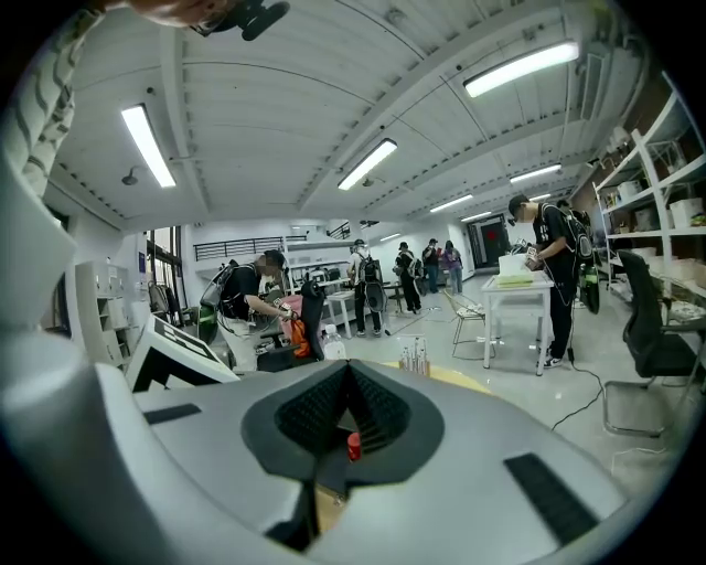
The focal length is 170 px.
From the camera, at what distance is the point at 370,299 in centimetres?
256.7

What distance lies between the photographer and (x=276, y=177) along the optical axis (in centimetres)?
239.0

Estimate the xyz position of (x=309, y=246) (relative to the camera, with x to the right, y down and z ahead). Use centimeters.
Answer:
(-87.8, -70.0, 337.8)

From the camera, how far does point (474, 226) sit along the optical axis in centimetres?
437.7

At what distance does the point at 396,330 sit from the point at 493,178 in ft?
14.560

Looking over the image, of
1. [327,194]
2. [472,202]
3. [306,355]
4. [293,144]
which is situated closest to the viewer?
[306,355]

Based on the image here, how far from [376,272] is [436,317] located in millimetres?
1540

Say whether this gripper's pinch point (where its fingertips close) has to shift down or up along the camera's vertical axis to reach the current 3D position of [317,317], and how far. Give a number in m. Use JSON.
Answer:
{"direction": "down", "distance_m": 0.272}

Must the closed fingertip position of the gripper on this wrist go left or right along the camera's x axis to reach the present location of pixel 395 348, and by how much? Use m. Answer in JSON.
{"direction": "right", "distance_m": 0.611}

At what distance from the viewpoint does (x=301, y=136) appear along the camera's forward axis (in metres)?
1.673

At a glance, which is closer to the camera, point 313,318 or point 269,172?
point 313,318

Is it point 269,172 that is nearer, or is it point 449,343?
point 449,343

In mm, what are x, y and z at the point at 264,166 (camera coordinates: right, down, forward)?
(-1303, -1704, 2039)

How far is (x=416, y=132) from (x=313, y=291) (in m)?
2.544

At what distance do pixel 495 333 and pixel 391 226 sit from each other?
4.014 m

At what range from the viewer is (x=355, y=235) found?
14.262 ft

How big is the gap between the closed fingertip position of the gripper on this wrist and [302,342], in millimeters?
1462

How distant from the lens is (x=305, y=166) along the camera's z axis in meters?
2.293

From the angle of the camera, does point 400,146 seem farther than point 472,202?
No

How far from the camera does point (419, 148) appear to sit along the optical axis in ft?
7.115

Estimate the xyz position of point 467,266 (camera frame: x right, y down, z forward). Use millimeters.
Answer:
(3502, -419, 4474)

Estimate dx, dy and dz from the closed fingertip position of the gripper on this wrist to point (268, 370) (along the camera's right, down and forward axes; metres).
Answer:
(-0.646, 0.656, 1.038)

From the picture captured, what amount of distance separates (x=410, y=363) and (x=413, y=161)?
3.296 metres

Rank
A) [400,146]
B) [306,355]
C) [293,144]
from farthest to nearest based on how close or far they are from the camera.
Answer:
[400,146] → [293,144] → [306,355]

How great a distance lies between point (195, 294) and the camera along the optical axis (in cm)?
557.1

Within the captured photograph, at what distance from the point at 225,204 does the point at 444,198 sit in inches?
216.44

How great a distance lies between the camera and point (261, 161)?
193.2cm
